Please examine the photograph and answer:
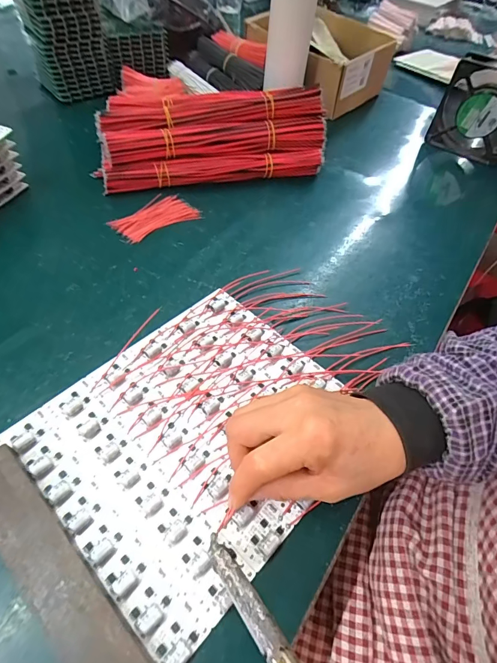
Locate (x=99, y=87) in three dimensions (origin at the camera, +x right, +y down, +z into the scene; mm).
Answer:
(-261, -426, 656)

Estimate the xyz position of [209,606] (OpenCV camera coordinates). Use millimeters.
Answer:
(-24, 173, 236)

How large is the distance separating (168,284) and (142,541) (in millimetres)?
245

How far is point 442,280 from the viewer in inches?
17.04

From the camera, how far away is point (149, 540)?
0.255 m

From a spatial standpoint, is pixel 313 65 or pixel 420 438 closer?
pixel 420 438

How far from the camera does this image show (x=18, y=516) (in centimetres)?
24.3

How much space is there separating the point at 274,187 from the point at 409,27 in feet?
2.540

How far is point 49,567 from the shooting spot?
22.8cm

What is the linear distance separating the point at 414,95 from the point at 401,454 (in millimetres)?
786

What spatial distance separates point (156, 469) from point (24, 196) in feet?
1.372

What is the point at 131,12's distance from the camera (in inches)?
24.26

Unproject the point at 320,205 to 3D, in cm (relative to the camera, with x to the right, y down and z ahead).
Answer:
(9.8, -17.1, 51.2)

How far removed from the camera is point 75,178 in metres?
0.513

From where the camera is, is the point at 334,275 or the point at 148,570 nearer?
the point at 148,570

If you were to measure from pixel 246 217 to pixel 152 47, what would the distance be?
17.42 inches

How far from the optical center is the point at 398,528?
316mm

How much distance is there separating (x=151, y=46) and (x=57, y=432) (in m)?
0.702

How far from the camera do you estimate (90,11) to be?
0.600 metres

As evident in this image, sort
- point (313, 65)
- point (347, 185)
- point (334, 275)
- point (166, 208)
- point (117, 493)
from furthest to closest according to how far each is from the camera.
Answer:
point (313, 65) > point (347, 185) > point (166, 208) > point (334, 275) > point (117, 493)

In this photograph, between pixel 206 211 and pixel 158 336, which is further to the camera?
pixel 206 211

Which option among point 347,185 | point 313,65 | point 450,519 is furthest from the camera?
point 313,65

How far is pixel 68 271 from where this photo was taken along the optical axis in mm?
405
